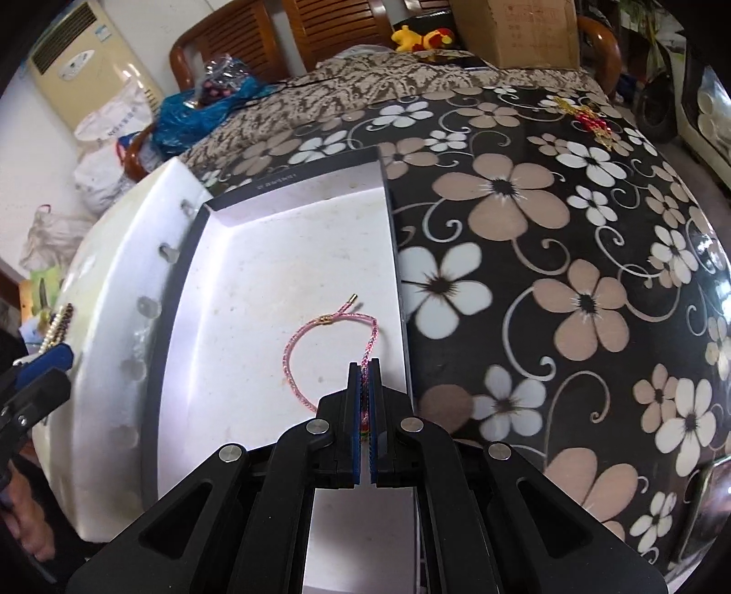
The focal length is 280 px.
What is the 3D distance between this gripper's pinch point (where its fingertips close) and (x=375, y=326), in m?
0.041

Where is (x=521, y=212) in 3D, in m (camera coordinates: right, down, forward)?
(0.112, -0.065, 0.172)

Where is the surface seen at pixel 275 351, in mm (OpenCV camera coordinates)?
(-58, 31, 173)

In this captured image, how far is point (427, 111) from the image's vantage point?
0.264 meters

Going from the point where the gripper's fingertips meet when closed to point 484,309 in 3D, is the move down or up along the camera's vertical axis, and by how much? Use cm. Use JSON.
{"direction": "up", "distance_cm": 3.2}

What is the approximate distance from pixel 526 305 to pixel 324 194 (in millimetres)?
173

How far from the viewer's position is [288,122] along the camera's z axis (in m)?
0.597

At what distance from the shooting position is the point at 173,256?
8.14 inches

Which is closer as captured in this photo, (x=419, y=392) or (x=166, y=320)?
(x=419, y=392)

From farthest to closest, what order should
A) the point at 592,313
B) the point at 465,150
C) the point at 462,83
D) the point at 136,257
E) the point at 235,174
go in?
1. the point at 462,83
2. the point at 235,174
3. the point at 465,150
4. the point at 136,257
5. the point at 592,313

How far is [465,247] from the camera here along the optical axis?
0.568ft

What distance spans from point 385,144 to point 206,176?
29.4 cm

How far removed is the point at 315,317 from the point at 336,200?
10.3 centimetres

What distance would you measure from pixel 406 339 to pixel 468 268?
0.059 metres

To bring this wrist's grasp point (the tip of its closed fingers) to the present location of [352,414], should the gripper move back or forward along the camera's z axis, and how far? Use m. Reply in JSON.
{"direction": "back", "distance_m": 0.046}

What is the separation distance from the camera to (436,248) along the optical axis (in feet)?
0.587

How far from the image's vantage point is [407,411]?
0.086m

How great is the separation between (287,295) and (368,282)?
5.9 cm

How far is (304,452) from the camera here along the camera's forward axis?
0.216ft

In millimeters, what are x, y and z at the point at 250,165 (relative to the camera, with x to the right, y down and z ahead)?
(-155, -183, 321)

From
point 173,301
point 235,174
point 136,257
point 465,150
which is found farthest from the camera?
point 235,174

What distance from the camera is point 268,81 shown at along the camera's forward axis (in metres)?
0.873

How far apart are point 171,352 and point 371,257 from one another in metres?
0.172

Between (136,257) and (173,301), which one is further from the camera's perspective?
(173,301)

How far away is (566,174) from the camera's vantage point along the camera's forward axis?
0.175 meters

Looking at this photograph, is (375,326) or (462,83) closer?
(375,326)

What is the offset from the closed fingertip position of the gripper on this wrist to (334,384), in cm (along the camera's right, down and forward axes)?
(-1.9, 1.0, 2.3)
